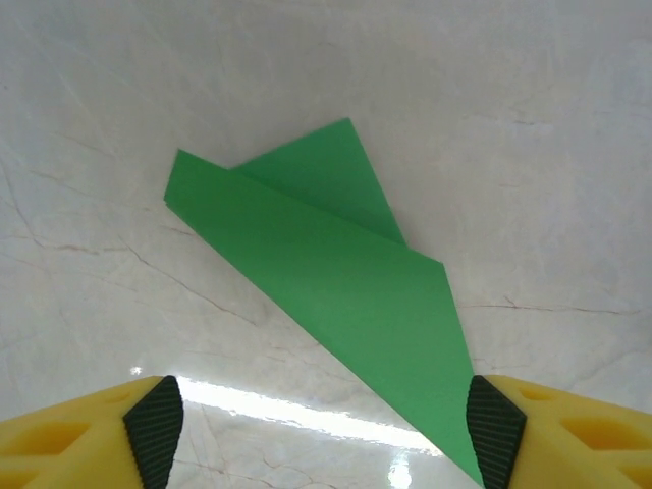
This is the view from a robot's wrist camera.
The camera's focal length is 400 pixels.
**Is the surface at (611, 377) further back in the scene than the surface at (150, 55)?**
Yes.

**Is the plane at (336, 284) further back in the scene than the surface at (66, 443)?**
Yes.

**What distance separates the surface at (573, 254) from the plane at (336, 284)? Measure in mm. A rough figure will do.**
110

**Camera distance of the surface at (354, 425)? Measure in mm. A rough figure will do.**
177

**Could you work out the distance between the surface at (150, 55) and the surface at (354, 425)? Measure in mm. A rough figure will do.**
175

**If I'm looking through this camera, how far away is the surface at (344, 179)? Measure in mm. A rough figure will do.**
165

